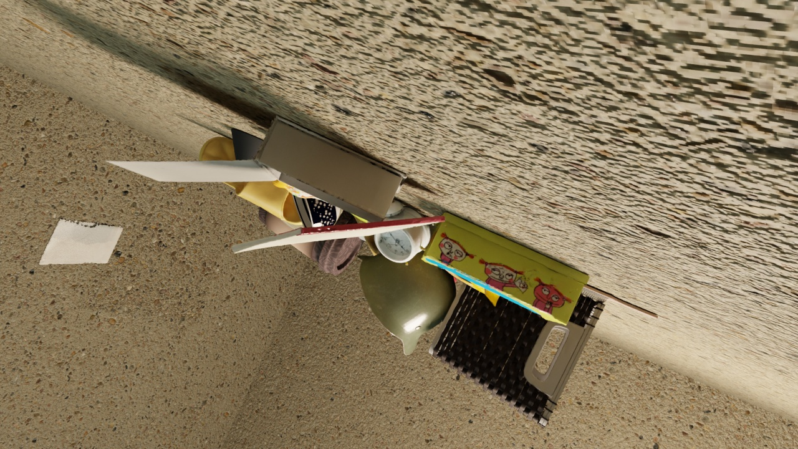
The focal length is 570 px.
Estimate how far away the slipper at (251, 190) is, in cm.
108.1
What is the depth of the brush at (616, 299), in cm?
89.4
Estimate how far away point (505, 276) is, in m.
0.794
